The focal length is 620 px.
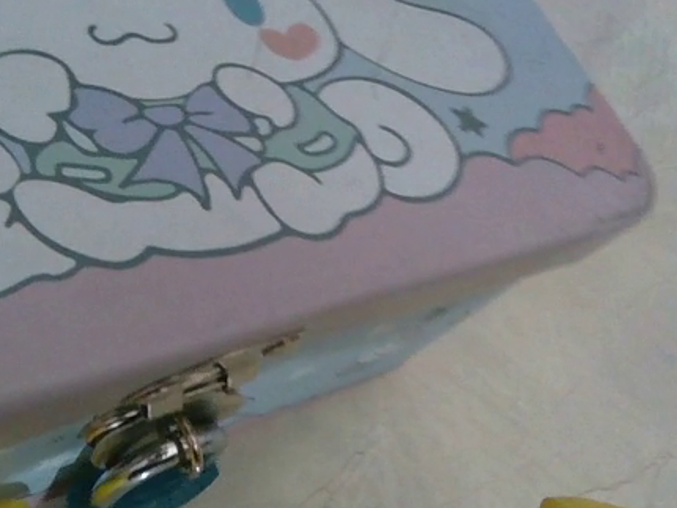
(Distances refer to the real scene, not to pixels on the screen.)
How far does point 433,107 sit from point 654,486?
0.14 meters

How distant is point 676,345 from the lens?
221 millimetres

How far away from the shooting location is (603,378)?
195mm

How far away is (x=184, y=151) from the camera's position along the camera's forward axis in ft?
0.22

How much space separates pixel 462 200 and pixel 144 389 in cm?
4.8

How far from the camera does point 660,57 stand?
35.0 centimetres

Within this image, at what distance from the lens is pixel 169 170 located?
0.216ft

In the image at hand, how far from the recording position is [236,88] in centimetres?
7.6

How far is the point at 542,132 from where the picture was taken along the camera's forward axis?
10.2 centimetres

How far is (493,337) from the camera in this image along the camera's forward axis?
0.18 meters

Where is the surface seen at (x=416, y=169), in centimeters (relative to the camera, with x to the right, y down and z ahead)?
(1.0, -1.1, 8.4)

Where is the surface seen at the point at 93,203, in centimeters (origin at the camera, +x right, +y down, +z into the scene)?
(-2.4, -0.5, 6.0)

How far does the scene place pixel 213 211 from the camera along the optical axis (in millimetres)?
66

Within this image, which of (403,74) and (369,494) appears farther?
(369,494)

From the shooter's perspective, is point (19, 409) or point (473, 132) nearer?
point (19, 409)

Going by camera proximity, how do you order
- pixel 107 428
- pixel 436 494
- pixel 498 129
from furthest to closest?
pixel 436 494
pixel 498 129
pixel 107 428

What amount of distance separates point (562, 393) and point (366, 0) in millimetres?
131

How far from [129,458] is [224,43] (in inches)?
2.25

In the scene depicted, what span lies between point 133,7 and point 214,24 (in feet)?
0.03

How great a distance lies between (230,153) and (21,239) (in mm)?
26

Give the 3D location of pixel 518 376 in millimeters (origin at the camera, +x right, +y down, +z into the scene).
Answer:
(51, 35, 178)

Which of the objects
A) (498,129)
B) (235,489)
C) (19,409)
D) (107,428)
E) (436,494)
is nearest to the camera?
(19,409)

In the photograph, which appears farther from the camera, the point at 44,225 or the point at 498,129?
the point at 498,129
